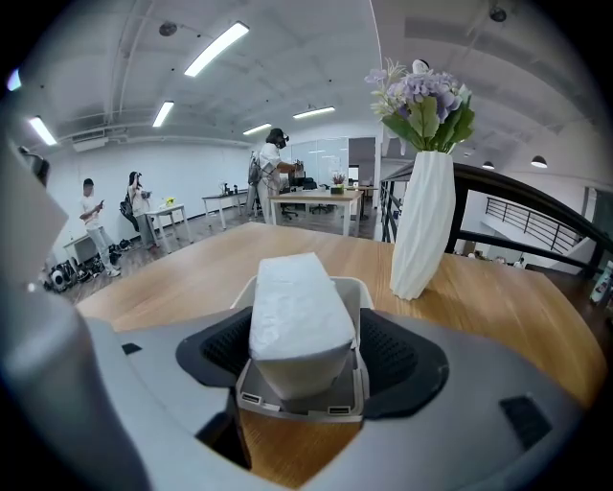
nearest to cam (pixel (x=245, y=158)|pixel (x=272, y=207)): pixel (x=272, y=207)
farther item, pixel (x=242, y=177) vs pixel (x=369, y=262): pixel (x=242, y=177)
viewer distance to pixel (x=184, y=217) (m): 2.22
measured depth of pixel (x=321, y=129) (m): 4.09
